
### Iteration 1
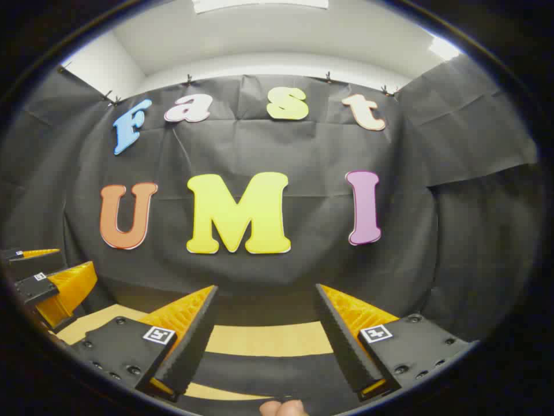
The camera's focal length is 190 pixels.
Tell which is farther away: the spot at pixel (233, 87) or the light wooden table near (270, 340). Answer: The spot at pixel (233, 87).
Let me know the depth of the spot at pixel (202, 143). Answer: Approx. 638 millimetres.
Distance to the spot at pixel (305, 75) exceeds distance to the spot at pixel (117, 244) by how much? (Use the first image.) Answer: Approx. 272 millimetres.

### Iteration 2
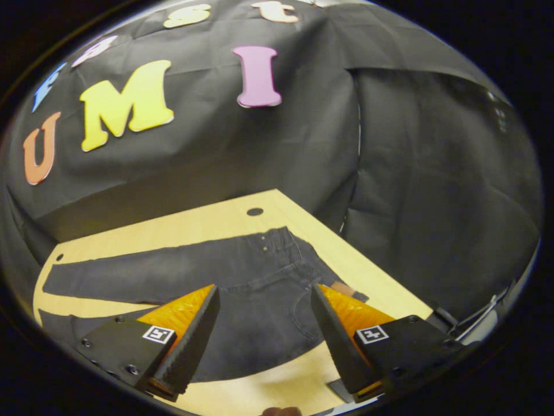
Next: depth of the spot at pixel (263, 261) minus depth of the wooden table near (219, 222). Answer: Approx. -178 millimetres.
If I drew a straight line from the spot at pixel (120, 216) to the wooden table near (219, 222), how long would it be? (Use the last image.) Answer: Approx. 403 millimetres.
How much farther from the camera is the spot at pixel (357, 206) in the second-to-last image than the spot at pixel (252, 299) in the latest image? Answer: 408 millimetres.

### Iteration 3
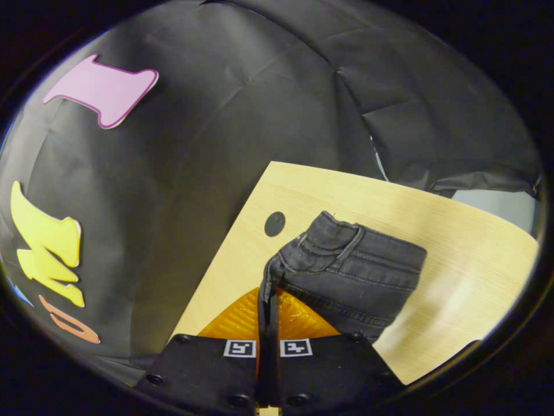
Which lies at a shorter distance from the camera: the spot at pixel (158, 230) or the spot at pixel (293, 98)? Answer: The spot at pixel (158, 230).
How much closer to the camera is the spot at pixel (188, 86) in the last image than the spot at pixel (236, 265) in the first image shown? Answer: 283 millimetres.
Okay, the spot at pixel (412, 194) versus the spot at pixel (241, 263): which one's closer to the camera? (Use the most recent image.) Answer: The spot at pixel (412, 194).

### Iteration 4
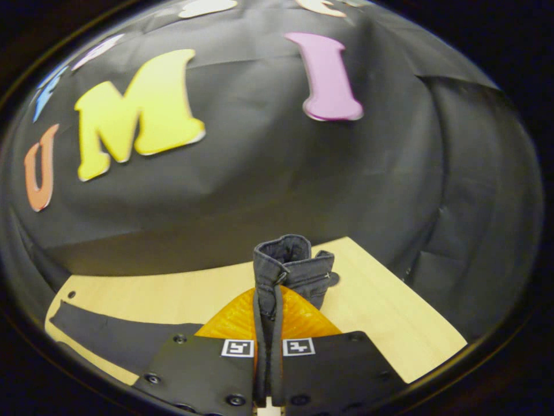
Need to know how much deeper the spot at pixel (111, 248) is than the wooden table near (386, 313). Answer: Approx. 158 millimetres.
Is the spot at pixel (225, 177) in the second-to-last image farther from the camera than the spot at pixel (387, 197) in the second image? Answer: No.
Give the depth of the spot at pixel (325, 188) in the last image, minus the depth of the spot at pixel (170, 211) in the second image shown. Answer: -85 millimetres.
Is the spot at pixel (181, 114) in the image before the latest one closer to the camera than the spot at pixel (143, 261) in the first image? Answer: Yes.
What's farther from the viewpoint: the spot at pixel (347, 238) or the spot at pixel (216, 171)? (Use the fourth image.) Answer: The spot at pixel (347, 238).
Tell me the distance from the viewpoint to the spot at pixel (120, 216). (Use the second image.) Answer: Approx. 510 millimetres.
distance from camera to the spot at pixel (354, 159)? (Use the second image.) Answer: Approx. 799 millimetres.
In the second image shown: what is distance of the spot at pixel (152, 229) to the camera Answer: Approx. 513 millimetres.
